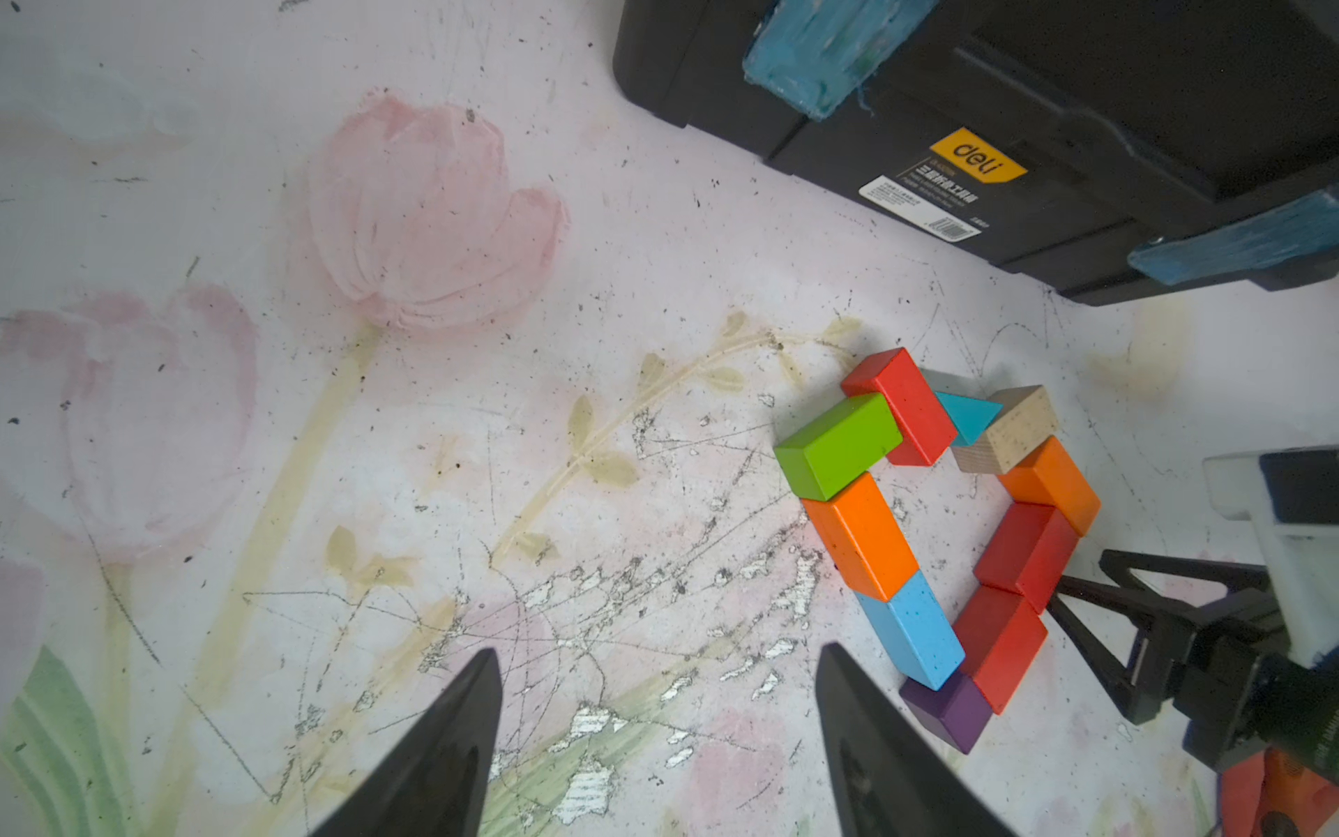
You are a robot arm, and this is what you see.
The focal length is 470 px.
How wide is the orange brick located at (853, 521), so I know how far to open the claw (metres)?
0.038 metres
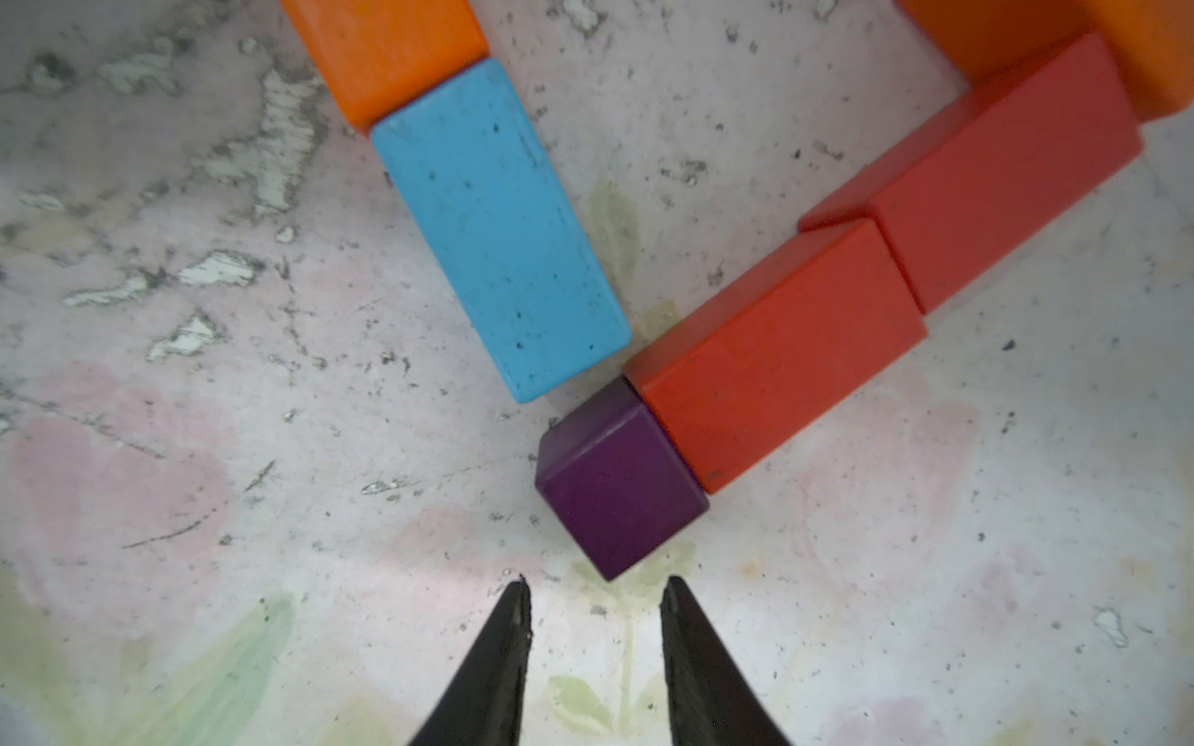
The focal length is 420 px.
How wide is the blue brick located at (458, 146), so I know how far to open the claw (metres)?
0.028 metres
